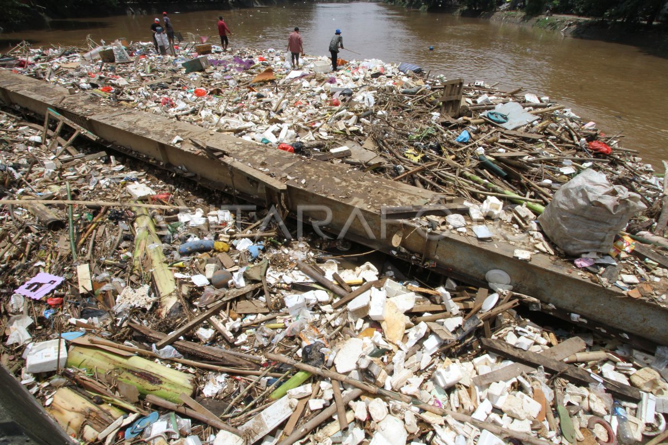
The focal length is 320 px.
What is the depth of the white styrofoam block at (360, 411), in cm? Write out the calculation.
Opposite edges: (359, 400), (361, 421)
Real size: about 18.5 cm
Size in the image = sqrt((361 - 359)^2 + (421 - 400)^2) = 21 px
Depth = focal length * real size / size in the image = 320 * 18.5 / 21 = 281.9 cm
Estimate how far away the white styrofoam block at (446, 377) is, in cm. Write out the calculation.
Opposite edges: (434, 382), (463, 370)
Real size: about 29.5 cm
Size in the image = sqrt((463 - 434)^2 + (382 - 370)^2) = 31 px
Depth = focal length * real size / size in the image = 320 * 29.5 / 31 = 304.5 cm
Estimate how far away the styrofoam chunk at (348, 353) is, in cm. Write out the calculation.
Opposite edges: (356, 337), (340, 373)
Real size: about 39.0 cm
Size in the image = sqrt((356 - 340)^2 + (373 - 337)^2) = 39 px
Depth = focal length * real size / size in the image = 320 * 39.0 / 39 = 320.0 cm
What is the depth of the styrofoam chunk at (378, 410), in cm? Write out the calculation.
Opposite edges: (372, 399), (382, 420)
Real size: about 20.2 cm
Size in the image = sqrt((382 - 372)^2 + (420 - 399)^2) = 23 px
Depth = focal length * real size / size in the image = 320 * 20.2 / 23 = 281.0 cm
